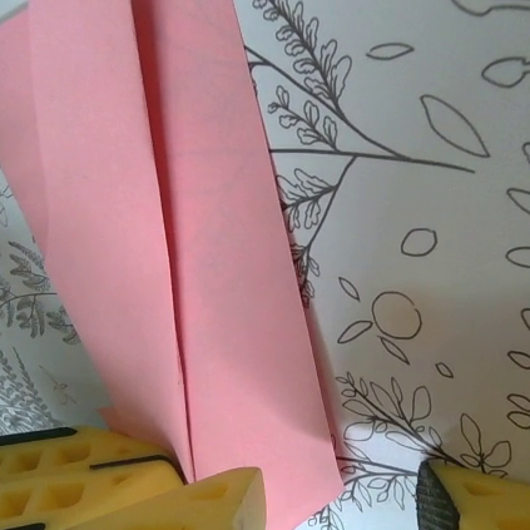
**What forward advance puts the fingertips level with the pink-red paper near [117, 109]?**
Roughly 3.8 centimetres ahead of the tips.

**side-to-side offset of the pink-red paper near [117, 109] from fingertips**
It's 4.7 centimetres to the left.

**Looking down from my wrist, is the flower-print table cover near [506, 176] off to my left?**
no

